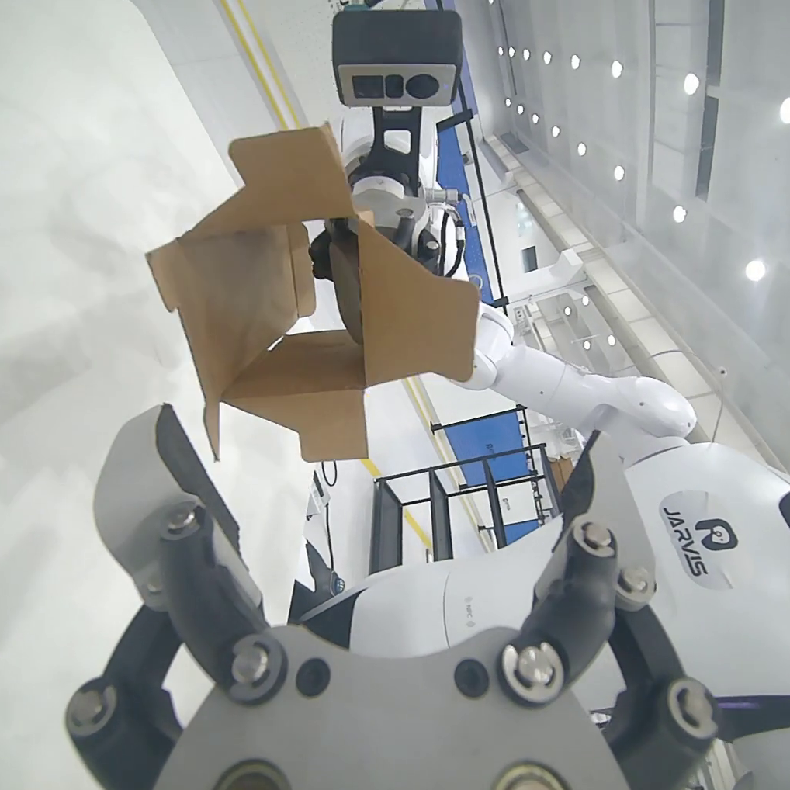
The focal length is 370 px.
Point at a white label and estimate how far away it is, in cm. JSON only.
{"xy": [694, 516], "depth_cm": 35.6}
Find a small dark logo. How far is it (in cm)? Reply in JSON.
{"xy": [718, 536], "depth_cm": 33.5}
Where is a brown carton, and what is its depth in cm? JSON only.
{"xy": [238, 277], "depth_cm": 18.0}
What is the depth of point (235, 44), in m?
1.981
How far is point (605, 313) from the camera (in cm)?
554.0
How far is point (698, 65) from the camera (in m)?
3.386
